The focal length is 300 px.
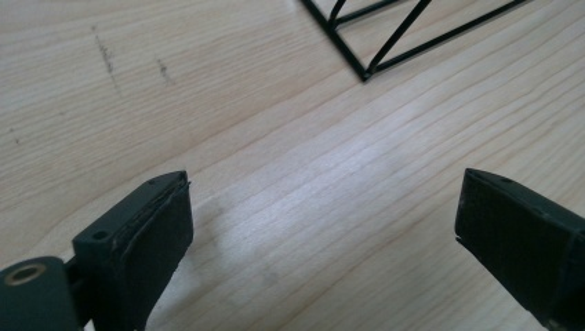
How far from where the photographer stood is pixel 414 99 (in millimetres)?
139

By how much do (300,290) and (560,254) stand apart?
3.00 inches

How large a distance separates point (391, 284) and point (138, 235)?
0.089 metres

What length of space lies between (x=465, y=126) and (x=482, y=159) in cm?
1.7

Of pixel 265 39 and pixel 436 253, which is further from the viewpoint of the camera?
pixel 265 39

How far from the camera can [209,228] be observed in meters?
0.115

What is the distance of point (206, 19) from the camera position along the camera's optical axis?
0.485ft

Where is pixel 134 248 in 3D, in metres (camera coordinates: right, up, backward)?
(-0.033, -0.017, -0.062)

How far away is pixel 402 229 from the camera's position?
0.118 m

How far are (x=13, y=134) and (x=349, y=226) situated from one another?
0.469 ft

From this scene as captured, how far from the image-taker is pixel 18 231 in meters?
0.111

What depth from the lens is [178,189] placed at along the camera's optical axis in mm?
83

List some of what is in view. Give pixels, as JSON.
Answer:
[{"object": "wire rack", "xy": [396, 36]}]

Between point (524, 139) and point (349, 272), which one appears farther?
point (524, 139)

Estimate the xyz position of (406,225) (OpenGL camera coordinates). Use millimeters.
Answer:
(45, -24, -119)

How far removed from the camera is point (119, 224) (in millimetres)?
62

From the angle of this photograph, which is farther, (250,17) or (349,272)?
(250,17)

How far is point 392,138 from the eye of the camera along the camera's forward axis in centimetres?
13.2
